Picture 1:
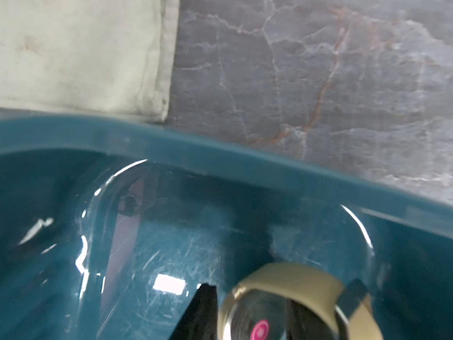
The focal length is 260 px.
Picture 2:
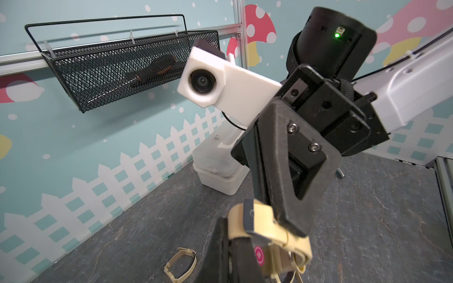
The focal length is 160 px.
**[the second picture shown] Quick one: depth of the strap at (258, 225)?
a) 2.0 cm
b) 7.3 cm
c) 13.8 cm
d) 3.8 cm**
b)

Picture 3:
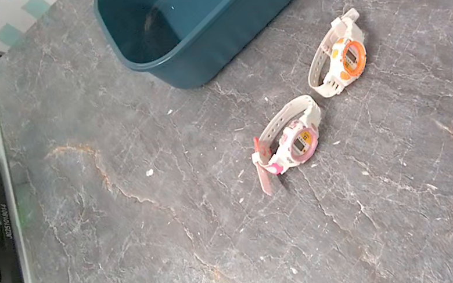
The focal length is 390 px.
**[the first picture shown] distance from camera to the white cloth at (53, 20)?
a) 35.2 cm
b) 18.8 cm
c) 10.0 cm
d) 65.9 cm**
c)

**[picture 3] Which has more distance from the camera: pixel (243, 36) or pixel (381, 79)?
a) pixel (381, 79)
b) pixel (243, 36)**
b)

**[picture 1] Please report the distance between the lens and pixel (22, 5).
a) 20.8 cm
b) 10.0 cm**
b)

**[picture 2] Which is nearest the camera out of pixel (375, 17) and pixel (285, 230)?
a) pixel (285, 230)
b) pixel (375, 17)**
a)

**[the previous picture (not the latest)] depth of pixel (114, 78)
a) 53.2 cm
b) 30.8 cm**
b)

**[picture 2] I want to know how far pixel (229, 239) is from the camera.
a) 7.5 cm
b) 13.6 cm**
a)

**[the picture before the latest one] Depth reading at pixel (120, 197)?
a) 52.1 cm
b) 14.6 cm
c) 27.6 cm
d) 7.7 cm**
a)

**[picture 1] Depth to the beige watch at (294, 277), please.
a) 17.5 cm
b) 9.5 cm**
b)

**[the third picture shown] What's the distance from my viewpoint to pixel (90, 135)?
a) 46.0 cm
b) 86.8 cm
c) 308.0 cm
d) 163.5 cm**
a)

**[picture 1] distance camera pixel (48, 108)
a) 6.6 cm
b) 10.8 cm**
b)

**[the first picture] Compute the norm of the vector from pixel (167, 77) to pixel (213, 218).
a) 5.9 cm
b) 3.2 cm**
a)

